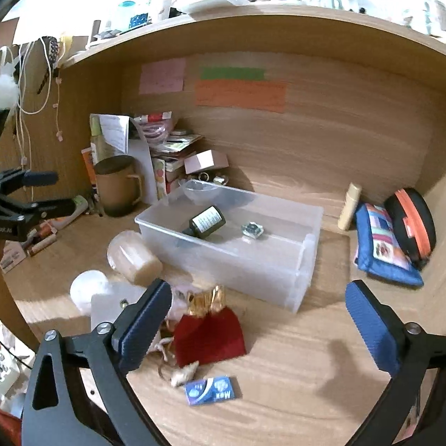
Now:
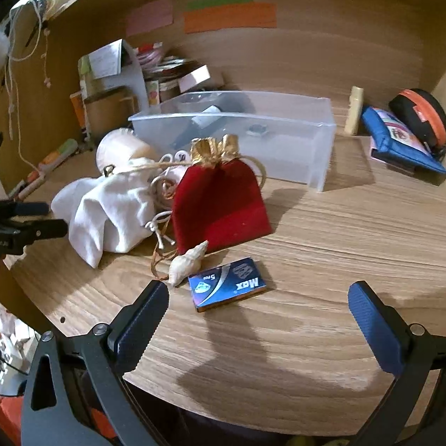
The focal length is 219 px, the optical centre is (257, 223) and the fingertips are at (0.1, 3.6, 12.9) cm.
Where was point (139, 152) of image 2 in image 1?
[146, 267]
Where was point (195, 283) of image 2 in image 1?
[189, 389]
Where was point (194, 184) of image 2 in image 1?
[190, 327]
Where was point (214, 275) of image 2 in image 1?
[202, 385]
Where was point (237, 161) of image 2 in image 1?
[223, 310]
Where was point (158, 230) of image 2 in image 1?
[164, 348]
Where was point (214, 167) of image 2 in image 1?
[205, 316]
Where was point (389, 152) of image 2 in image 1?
[369, 270]
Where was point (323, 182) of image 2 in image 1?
[299, 304]
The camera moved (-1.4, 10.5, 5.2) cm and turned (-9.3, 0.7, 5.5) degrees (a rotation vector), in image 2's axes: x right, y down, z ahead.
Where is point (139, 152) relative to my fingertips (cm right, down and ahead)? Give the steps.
Same point in image 1: (146, 267)
Lens distortion: too large to triangulate
Depth by eye: about 20.3 cm
Right of the camera: about -12.8 cm
Down from the camera: about -7.6 cm
Offset = (right, down, depth) - fingertips = (-12.8, -7.6, 20.3) - (0.1, 3.6, 12.9) = (-12.9, -11.2, 7.4) cm
Would the fingertips close on that exact spot? no
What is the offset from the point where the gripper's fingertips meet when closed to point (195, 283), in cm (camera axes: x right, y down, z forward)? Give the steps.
Same point in image 1: (189, 389)
Lens distortion: too large to triangulate
Depth by eye: about 13.8 cm
Right of the camera: about -4.2 cm
Down from the camera: about 4.0 cm
Offset = (right, down, depth) - fingertips = (-4.2, 4.0, 13.8) - (0.1, 3.6, 12.9) = (-4.3, 0.4, 0.9) cm
Would the fingertips close on that exact spot? maybe
